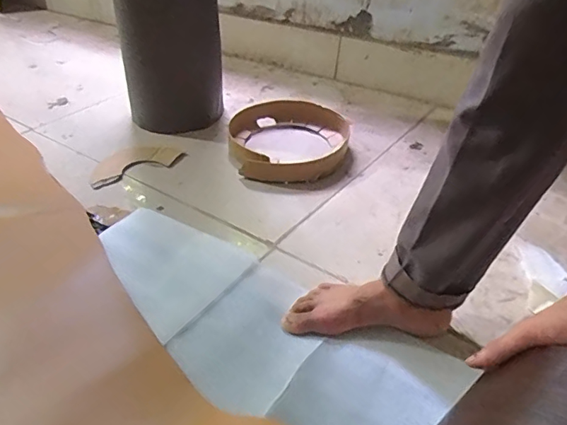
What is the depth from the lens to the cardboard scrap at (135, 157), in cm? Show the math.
Edges: (88, 182), (185, 153)
Actual size parallel to the image plane ≈ 23.4 cm
Size in the image = √((185 − 88)² + (182 − 153)²) = 101 px
Focal length ≈ 480 px
Distance = focal length × actual size ÷ size in the image = 480 × 23.4 ÷ 101 = 111.2 cm
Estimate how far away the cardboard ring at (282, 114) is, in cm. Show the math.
Edges: (228, 140), (349, 140)
Actual size parallel to the image plane ≈ 28.3 cm
Size in the image = 349 − 228 = 121 px
Distance = focal length × actual size ÷ size in the image = 480 × 28.3 ÷ 121 = 112.3 cm
